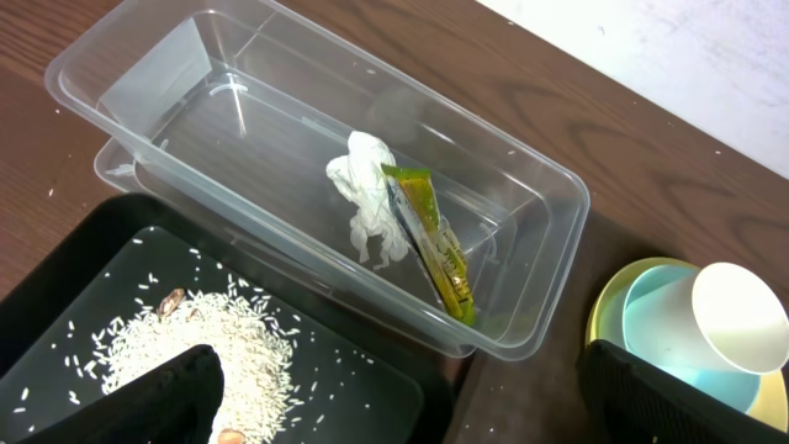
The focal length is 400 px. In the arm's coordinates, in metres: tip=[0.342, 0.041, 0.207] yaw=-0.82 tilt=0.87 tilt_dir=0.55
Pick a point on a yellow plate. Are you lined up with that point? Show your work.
Yellow plate: at (768, 411)
Going straight down, the gripper lands at: (326, 379)
Gap right in the picture ≈ 0.370 m
Gap up in the picture ≈ -0.021 m
Picture right, in the arm's axes = (cos(yaw), sin(yaw)) = (cos(-0.82), sin(-0.82)) = (0.682, -0.731)
Picture up, in the arm's axes = (-sin(yaw), cos(yaw)) = (0.731, 0.682)
Move = gap right × picture right + gap up × picture up = 0.370 × (0.682, -0.731) + (-0.021) × (0.731, 0.682) = (0.237, -0.285) m
New position = tip + move = (0.342, 0.041) + (0.237, -0.285) = (0.579, -0.244) m
Distance to move = √(0.237² + (-0.285)²) = 0.371 m
Lined up (within 0.02 m)? 0.371 ≥ 0.02, so no
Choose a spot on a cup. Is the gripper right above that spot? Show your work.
Cup: at (705, 324)
Going straight down, the gripper lands at: (326, 379)
Gap right in the picture ≈ 0.247 m
Gap up in the picture ≈ 0.036 m
Picture right, in the arm's axes = (cos(yaw), sin(yaw)) = (cos(-0.82), sin(-0.82)) = (0.682, -0.731)
Picture up, in the arm's axes = (-sin(yaw), cos(yaw)) = (0.731, 0.682)
Move = gap right × picture right + gap up × picture up = 0.247 × (0.682, -0.731) + 0.036 × (0.731, 0.682) = (0.195, -0.156) m
New position = tip + move = (0.342, 0.041) + (0.195, -0.156) = (0.537, -0.115) m
Distance to move = √(0.195² + (-0.156)²) = 0.250 m
Lined up (within 0.02 m)? 0.250 ≥ 0.02, so no
